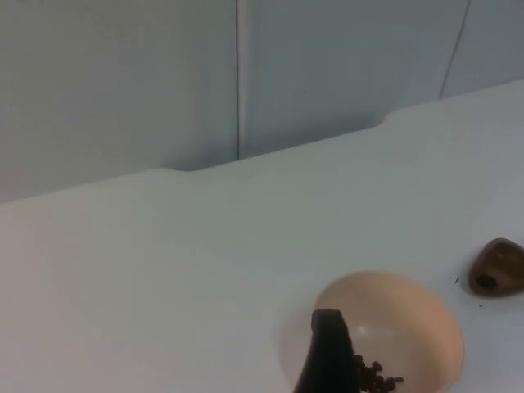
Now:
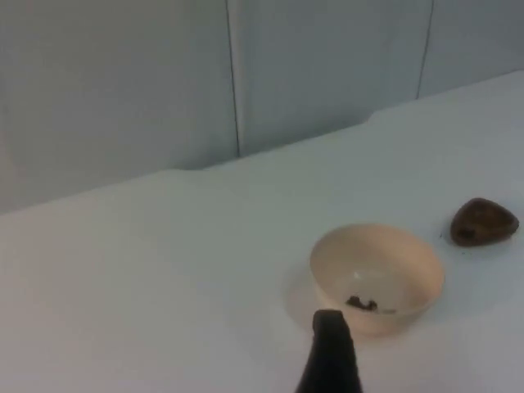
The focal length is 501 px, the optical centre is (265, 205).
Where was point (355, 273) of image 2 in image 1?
[360, 324]
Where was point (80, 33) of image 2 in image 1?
[58, 18]
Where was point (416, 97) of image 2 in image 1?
[438, 99]
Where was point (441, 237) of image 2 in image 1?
[457, 282]
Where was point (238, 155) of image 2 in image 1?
[238, 155]
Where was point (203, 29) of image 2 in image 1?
[206, 18]
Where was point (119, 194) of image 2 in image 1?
[99, 198]
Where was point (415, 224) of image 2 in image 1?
[429, 263]
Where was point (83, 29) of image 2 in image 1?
[62, 14]
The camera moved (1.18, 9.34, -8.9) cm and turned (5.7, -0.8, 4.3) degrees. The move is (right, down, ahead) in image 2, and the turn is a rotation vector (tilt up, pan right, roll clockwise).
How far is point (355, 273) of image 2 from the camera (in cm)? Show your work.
Same point in image 1: (360, 324)
Lens distortion: small
With the camera's turn undone = (360, 324) rotated by (-5.7, 0.8, -4.3) degrees = (381, 370)
Disparity in y = 370 - 273 = 97 px
Pixels from centre = 370 - 205 = 165 px
Depth = (focal length * move down - pixels from centre * move ahead) / disparity = (501 * 9.34 - 165 * (-8.9)) / 97 = (4679.34 - (-1468.5)) / 97 = 6147.84 / 97 = 63.4 cm
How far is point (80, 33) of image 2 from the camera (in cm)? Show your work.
Same point in image 1: (58, 18)
Lens distortion: small
With the camera's turn undone = (58, 18) rotated by (-5.7, 0.8, -4.3) degrees = (61, 89)
Disparity in y = 89 - 33 = 56 px
Pixels from centre = 89 - 205 = -116 px
Depth = (focal length * move down - pixels from centre * move ahead) / disparity = (501 * 9.34 - (-116) * (-8.9)) / 56 = (4679.34 - 1032.4) / 56 = 3646.94 / 56 = 65.1 cm
